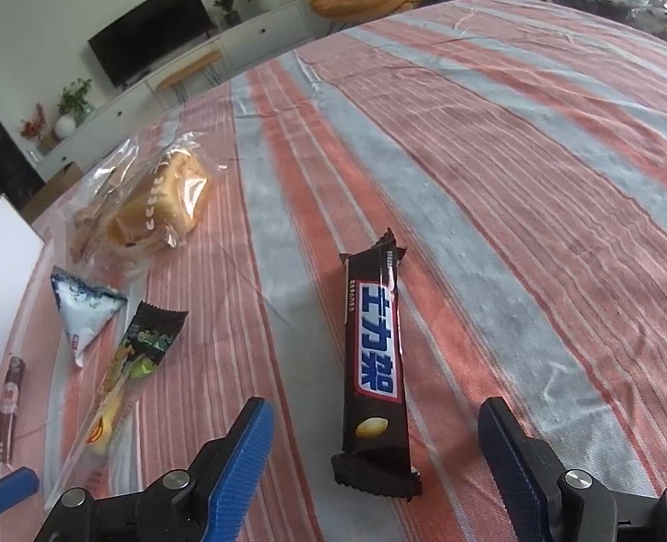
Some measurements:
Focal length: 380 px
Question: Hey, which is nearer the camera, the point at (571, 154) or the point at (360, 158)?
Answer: The point at (571, 154)

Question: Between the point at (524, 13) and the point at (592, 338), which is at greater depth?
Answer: The point at (524, 13)

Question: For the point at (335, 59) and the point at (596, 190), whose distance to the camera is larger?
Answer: The point at (335, 59)

